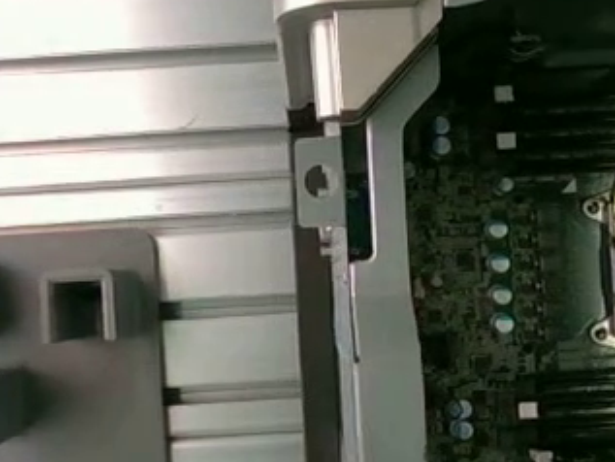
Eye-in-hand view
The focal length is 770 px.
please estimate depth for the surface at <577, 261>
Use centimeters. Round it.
Approximately 34 centimeters.
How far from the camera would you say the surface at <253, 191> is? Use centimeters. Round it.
36 centimeters or so.
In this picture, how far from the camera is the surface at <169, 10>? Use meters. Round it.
0.37 meters or so.
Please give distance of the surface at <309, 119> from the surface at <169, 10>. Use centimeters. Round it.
About 9 centimeters.
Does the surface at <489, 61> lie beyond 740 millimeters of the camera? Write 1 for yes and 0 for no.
0
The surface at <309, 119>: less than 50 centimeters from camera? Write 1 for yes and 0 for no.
1
